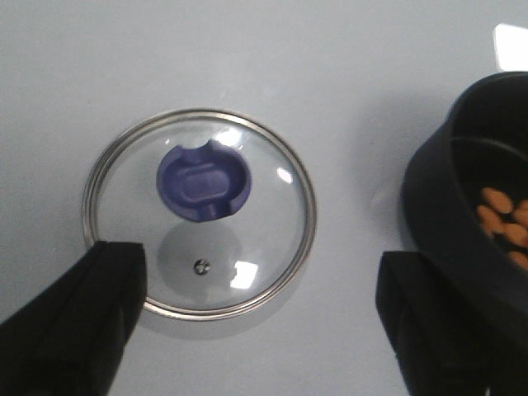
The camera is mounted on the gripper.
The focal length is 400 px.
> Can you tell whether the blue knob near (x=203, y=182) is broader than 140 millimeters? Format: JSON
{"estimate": false}
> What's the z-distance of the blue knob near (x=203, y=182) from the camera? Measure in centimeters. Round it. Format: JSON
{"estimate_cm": 26}
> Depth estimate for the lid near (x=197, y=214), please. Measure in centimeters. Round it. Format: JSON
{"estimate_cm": 25}
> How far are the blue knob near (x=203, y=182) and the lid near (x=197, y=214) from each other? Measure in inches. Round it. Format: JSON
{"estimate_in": 1}
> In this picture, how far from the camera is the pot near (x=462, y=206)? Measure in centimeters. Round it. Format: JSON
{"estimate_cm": 24}
